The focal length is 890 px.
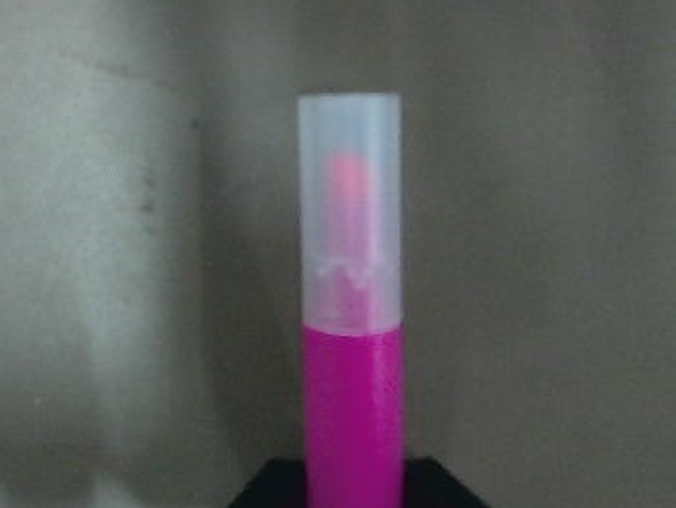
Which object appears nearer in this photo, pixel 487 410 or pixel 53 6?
pixel 53 6

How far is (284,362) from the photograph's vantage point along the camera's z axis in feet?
0.53

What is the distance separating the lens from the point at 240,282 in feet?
0.52

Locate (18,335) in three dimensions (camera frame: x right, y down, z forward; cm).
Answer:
(-5.7, 1.4, 15.7)

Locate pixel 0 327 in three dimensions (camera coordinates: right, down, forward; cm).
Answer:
(-6.0, 1.3, 15.6)

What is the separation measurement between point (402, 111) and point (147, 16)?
0.05 m

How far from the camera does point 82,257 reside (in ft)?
0.51

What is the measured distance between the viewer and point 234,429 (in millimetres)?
164

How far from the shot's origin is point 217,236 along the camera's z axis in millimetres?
157

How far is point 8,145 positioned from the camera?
0.15m

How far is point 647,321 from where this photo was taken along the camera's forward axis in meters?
0.17

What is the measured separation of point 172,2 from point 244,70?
0.055ft

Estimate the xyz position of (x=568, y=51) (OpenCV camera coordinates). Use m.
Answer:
(0.040, -0.035, 0.155)

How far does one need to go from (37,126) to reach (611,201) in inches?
3.99

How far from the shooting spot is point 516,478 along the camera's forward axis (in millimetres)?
169

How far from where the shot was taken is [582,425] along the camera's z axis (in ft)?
0.55

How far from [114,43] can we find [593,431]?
11.0 cm

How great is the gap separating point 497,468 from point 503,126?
0.06m
